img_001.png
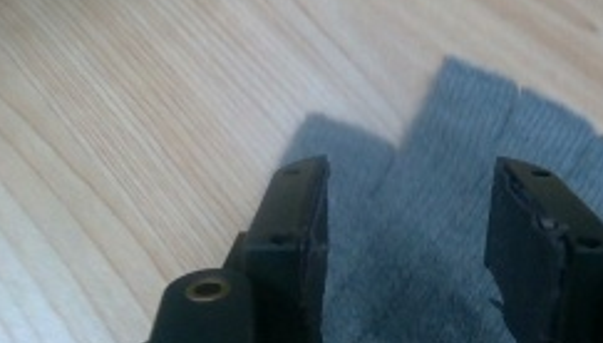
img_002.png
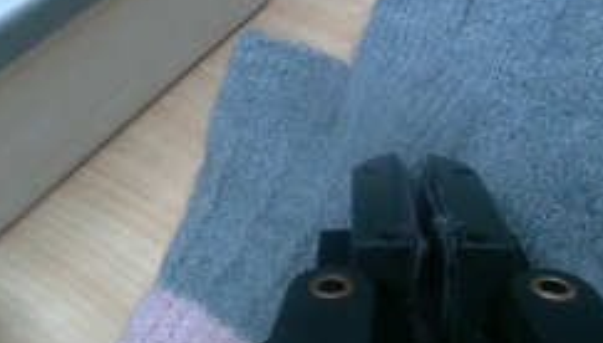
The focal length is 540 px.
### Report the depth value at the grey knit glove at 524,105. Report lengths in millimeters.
It's roughly 119 mm from the lens.

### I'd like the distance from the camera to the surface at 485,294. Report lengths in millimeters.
73 mm.

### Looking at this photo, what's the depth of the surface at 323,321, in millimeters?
About 65 mm from the camera.

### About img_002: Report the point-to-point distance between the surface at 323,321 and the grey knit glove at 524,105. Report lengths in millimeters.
My estimate is 79 mm.

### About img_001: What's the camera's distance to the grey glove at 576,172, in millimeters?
141 mm.

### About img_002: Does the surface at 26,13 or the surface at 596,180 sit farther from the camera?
Looks like the surface at 26,13.

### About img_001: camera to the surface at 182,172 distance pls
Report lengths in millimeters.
Around 162 mm.

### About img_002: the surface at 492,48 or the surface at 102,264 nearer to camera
The surface at 492,48.

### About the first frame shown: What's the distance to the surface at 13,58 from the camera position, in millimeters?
187 mm, roughly.

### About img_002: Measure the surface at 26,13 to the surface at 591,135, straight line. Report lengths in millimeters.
I get 201 mm.

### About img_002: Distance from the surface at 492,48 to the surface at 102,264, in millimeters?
Close to 194 mm.

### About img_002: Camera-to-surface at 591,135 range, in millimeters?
107 mm or so.

